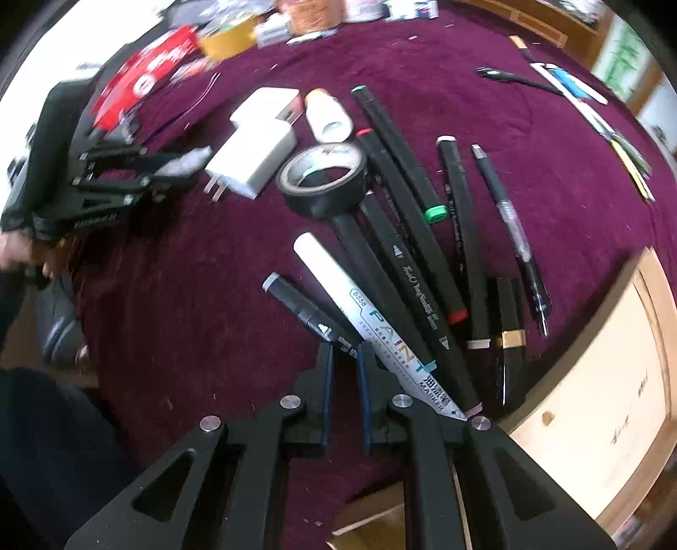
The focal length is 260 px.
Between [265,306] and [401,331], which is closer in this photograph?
[401,331]

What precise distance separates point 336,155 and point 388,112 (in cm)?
7.7

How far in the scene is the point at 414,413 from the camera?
69 millimetres

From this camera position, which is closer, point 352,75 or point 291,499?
point 291,499

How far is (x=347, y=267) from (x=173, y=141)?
9.81 inches

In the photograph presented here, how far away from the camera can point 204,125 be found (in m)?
0.211

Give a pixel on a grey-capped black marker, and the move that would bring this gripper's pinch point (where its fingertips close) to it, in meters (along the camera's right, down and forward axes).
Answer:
(305, 311), offset (-0.020, -0.023, 0.012)

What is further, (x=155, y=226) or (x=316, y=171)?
(x=155, y=226)

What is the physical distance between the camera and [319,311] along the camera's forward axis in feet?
0.465

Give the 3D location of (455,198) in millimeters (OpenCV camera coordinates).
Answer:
(71, -54, 143)

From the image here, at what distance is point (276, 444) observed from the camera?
2.23 inches

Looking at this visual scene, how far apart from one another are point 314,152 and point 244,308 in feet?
0.374

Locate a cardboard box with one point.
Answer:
(593,402)

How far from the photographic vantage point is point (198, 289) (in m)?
0.165

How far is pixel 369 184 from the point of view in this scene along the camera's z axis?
0.490 feet

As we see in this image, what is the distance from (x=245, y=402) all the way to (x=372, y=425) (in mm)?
106

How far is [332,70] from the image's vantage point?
0.207 m

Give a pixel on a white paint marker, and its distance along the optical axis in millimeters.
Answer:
[360,313], 126 millimeters

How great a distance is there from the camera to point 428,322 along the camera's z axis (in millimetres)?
128

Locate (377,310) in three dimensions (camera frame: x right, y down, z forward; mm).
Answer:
(19, 12, 128)
